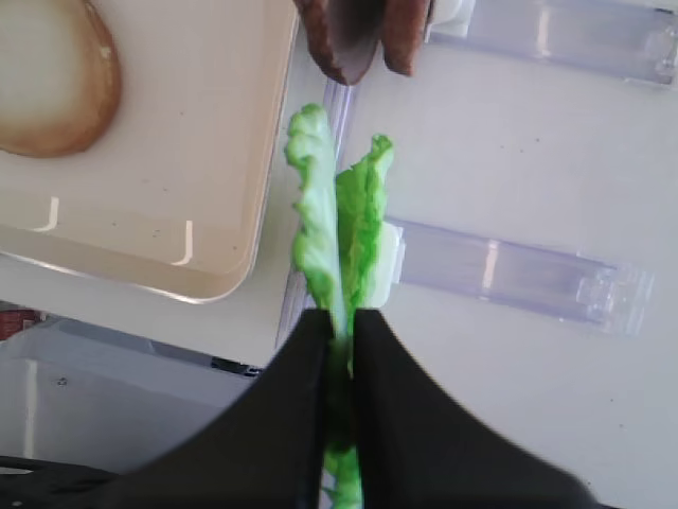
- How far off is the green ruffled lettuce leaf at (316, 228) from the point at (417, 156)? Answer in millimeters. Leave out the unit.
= 175
